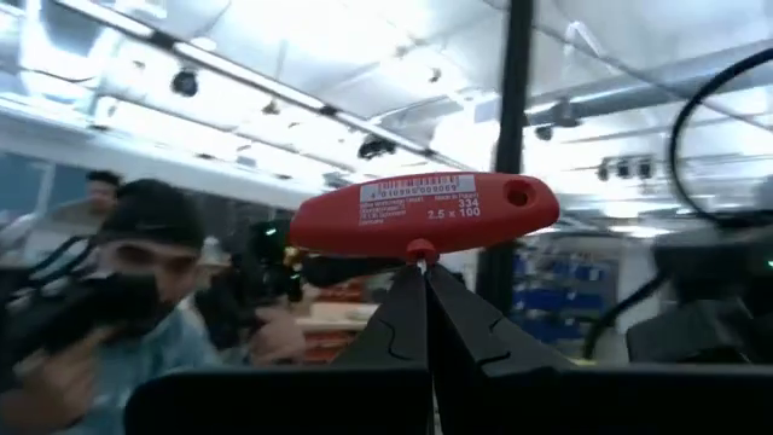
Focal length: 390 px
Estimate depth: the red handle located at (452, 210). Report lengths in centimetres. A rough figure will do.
11

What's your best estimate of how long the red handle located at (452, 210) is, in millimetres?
75

